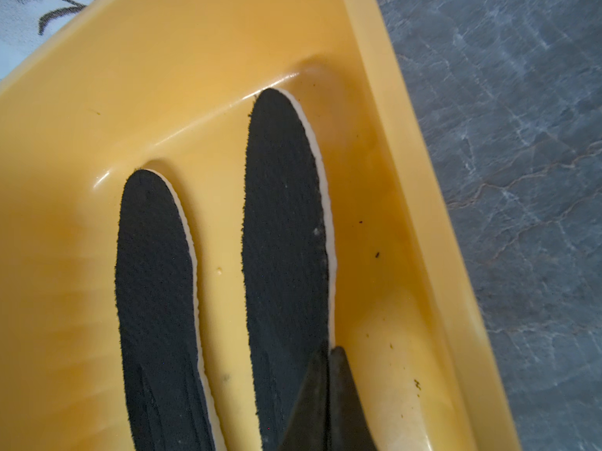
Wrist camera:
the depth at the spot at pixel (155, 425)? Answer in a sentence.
The distance from the camera to the spot at pixel (155, 425) comes out to 170mm.
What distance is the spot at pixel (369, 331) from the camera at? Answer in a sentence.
Measured from the camera, the spot at pixel (369, 331) is 127mm away.
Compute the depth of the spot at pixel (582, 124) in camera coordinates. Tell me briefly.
The spot at pixel (582, 124) is at a depth of 97mm.
